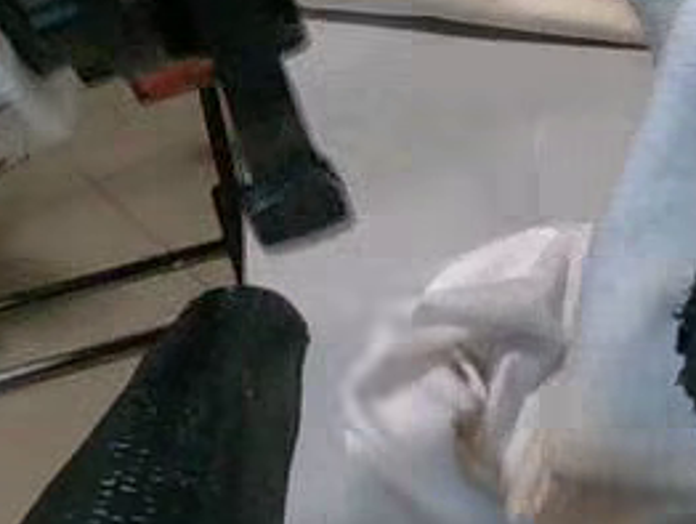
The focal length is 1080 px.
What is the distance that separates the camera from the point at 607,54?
1.375 ft

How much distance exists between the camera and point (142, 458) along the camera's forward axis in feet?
0.23

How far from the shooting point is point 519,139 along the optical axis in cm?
38.6

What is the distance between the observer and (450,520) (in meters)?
0.25

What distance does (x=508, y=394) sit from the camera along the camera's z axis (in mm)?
281

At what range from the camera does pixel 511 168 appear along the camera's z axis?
375mm

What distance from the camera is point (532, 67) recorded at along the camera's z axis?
1.368 ft

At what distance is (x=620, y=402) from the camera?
113mm

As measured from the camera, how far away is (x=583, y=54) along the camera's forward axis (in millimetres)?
420
